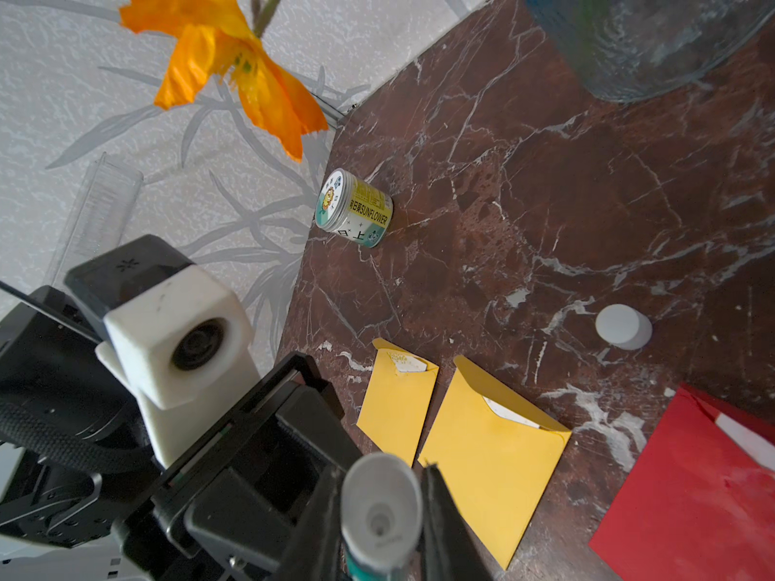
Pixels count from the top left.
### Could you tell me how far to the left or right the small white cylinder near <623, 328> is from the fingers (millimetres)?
Close to 149 millimetres to the right.

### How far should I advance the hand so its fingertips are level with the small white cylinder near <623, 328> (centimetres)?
10.9 centimetres from the fingertips.

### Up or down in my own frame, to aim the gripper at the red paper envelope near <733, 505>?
Go down.

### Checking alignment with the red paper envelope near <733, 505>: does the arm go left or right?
Confirmed: right.

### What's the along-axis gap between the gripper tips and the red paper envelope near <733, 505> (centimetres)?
About 3.9 centimetres along the axis.

